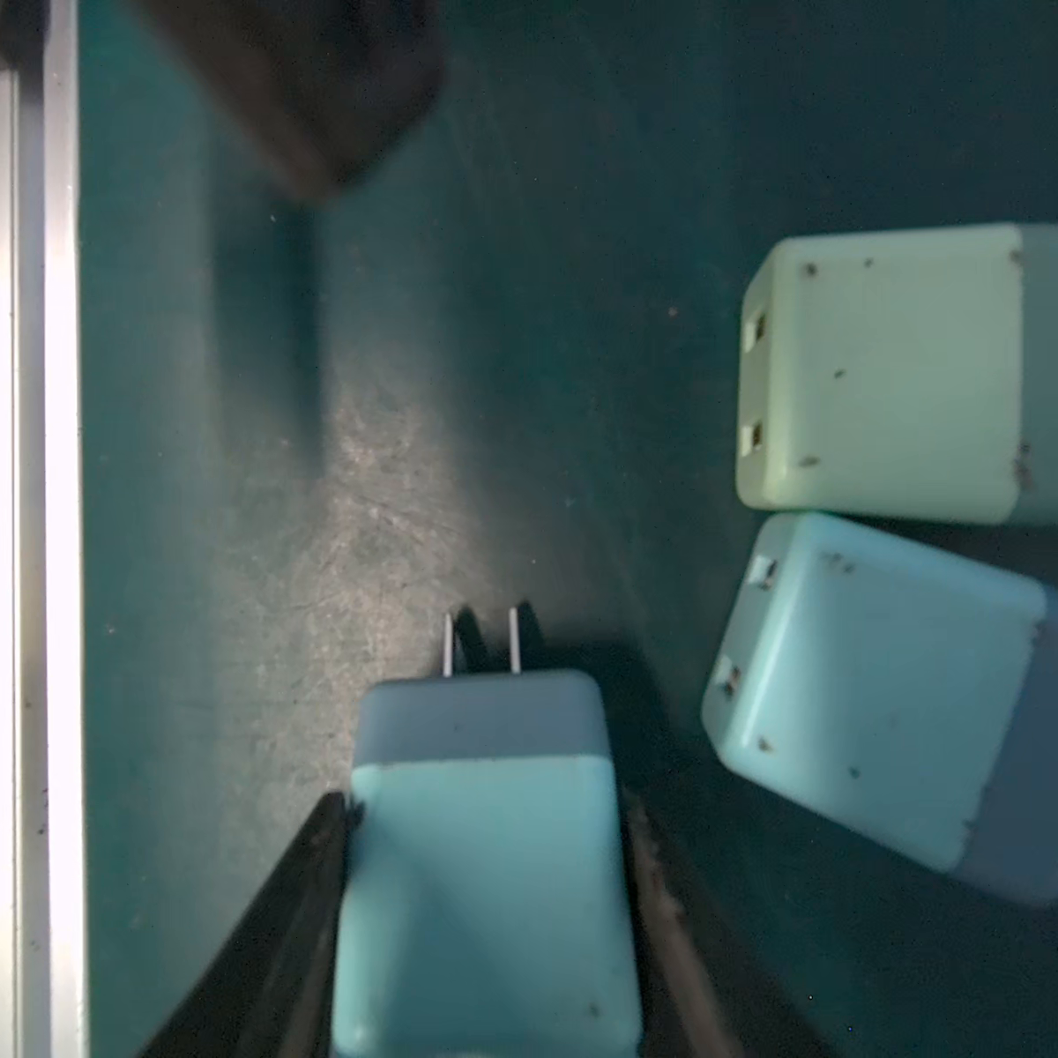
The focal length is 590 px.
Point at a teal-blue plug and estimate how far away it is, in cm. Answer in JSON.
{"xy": [917, 696], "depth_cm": 8.5}
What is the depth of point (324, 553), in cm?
12.9
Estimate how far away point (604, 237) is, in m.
0.122
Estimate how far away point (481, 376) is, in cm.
12.5
